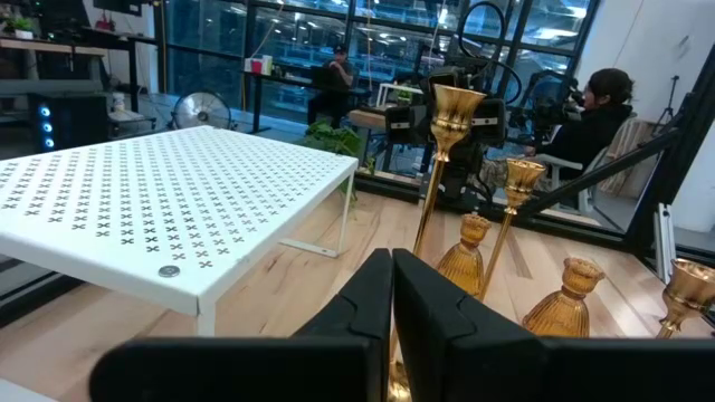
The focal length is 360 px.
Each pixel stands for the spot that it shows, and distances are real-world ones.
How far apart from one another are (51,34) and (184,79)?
1.467 m

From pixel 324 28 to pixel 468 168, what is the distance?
12.022 feet

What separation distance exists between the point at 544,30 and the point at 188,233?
379.6 centimetres

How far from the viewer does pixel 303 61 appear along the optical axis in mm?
3996

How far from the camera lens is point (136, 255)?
18.9 centimetres

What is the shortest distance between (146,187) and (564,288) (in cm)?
40.7

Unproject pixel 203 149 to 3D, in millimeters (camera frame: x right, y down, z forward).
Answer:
(-166, -59, 384)

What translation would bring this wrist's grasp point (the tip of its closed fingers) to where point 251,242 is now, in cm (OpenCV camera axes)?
(-7.6, 0.4, 11.2)

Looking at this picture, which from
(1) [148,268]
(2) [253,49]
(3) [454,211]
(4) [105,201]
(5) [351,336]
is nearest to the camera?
(5) [351,336]

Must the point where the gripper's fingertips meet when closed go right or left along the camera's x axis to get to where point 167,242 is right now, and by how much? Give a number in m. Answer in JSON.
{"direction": "left", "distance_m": 0.120}

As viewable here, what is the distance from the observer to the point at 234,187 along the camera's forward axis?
0.985ft

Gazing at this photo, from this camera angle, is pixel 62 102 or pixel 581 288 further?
pixel 62 102

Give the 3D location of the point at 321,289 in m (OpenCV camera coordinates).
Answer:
(-0.047, 0.104, 0.442)

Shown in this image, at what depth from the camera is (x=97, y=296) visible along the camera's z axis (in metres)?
0.356

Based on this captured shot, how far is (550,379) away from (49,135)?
3.840 metres

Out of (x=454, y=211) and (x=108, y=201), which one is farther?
(x=454, y=211)

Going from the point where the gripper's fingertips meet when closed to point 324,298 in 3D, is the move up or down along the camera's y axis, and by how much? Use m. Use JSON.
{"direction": "down", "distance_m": 0.092}

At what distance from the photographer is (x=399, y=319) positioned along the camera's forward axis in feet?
0.300

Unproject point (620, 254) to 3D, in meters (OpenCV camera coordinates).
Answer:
(0.546, 0.104, 0.749)

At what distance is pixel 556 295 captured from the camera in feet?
1.267

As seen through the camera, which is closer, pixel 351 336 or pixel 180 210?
pixel 351 336

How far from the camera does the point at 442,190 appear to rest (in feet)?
2.605

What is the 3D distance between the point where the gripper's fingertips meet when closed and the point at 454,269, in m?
0.400

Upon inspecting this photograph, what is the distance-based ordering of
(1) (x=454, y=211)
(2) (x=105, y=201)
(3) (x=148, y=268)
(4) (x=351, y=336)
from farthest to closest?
(1) (x=454, y=211)
(2) (x=105, y=201)
(3) (x=148, y=268)
(4) (x=351, y=336)

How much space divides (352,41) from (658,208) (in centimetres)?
366.9

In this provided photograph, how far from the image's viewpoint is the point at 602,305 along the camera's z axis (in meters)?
0.542

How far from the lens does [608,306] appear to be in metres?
0.541
